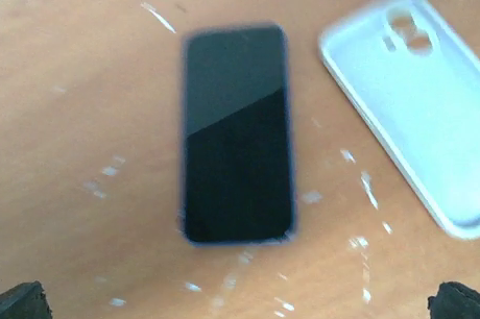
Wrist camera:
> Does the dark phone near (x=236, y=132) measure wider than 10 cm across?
nope
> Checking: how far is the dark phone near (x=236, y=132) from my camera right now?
roughly 26.6 cm
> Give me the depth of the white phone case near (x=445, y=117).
roughly 25.2 cm
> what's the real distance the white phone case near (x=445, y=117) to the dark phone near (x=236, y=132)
roughly 13.1 cm
